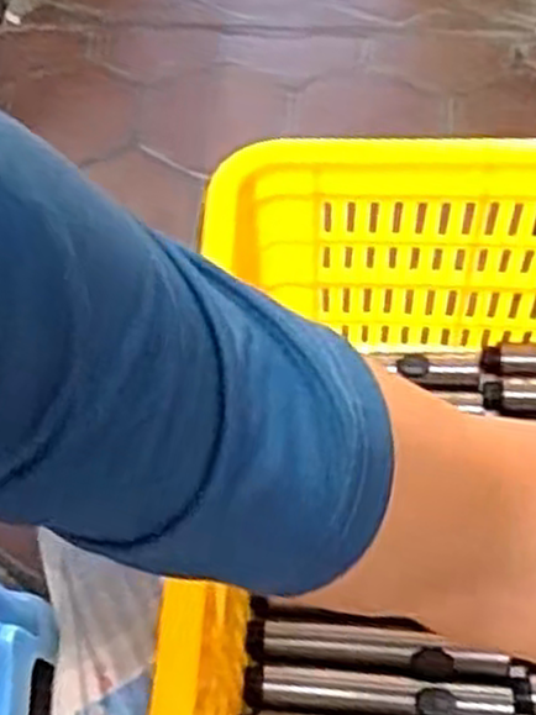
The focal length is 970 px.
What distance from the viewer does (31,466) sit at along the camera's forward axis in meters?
0.238

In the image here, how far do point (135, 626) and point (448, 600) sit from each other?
25.80 inches

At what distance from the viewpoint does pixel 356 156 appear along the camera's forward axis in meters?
0.549

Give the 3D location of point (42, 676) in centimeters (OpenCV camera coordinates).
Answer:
(-21.8, 30.4, 96.7)

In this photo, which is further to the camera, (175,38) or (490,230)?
(175,38)

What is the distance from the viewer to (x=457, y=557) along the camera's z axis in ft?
1.077

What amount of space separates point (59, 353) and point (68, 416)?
18 mm

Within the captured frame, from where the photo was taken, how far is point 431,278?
0.642m

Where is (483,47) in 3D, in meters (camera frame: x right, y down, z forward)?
(0.333, -0.481, 1.477)

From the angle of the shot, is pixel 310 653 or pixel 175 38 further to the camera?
pixel 175 38

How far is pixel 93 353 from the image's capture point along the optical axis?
0.757ft

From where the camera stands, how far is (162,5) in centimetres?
152.8

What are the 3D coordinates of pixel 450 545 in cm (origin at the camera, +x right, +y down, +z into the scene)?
(5.9, 6.0, 32.5)

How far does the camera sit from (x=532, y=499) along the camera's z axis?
327 mm

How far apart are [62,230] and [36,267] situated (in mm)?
12

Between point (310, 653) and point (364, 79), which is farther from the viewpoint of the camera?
point (364, 79)

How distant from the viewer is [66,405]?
233mm

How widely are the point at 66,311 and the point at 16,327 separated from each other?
0.042 ft

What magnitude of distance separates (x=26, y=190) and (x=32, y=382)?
44 millimetres

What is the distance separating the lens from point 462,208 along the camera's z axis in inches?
22.65

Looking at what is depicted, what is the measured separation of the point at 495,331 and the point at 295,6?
1.046m
